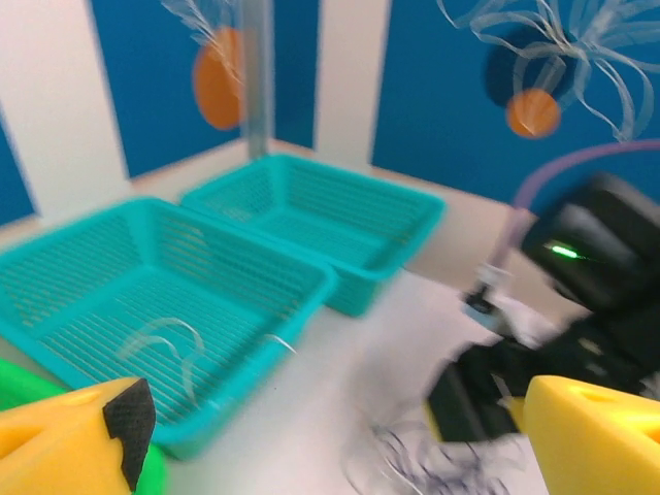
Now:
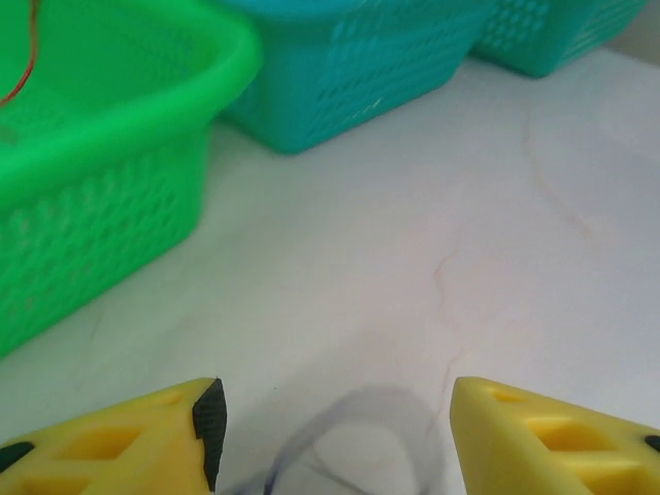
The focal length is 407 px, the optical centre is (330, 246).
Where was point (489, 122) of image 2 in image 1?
[328, 377]
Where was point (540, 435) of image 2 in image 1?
on the gripper
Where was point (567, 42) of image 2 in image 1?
[369, 302]
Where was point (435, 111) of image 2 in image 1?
[291, 377]
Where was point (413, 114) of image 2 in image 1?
[276, 386]
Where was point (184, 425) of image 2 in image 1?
on the gripper
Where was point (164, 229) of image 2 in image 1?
out of view
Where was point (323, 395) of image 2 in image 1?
out of view
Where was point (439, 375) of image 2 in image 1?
out of view
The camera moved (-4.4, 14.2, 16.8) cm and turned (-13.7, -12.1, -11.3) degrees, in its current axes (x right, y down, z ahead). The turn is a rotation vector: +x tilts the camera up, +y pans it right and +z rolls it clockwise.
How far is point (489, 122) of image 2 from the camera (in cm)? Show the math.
In image 1: (328, 377)
Lens distortion: small
With the camera's turn undone = (328, 377) rotated by (13.7, 12.1, 11.3) degrees = (397, 282)
Disparity in y = 282 − 122 = 160 px
Pixels from centre = 282 − 246 = 36 px
Depth = (focal length × move down − pixels from centre × move ahead) ÷ disparity = (407 × 14.2 − 36 × 16.8) ÷ 160 = (5779.4 − 604.8) ÷ 160 = 5174.6 ÷ 160 = 32.3 cm
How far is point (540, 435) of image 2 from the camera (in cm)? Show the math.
In image 1: it moves with the camera, so can't triangulate
Depth by eye ≈ 7.1 cm
